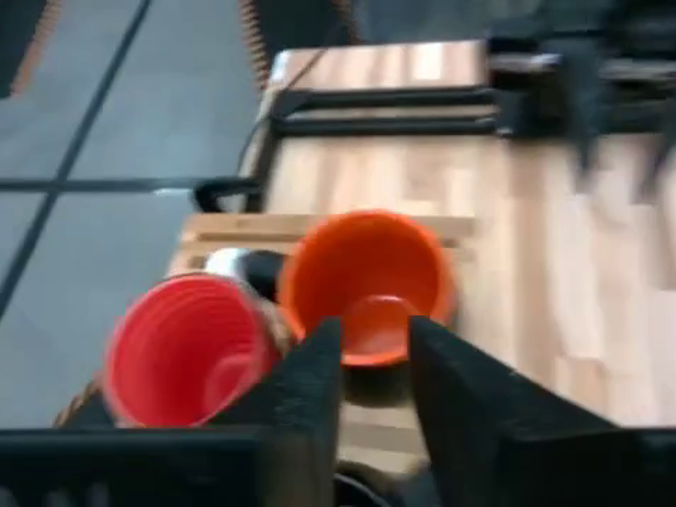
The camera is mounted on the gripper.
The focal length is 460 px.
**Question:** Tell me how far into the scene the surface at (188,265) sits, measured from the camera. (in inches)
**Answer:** Approximately 15.5 inches.

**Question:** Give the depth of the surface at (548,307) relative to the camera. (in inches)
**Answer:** Approximately 19.3 inches.

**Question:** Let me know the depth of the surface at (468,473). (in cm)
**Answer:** Approximately 7.1 centimetres.

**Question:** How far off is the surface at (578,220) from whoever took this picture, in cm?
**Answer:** Approximately 53.3 centimetres.

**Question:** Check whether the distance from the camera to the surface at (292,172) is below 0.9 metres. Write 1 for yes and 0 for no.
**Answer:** 1

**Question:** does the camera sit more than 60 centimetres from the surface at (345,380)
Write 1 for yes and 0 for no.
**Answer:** 0

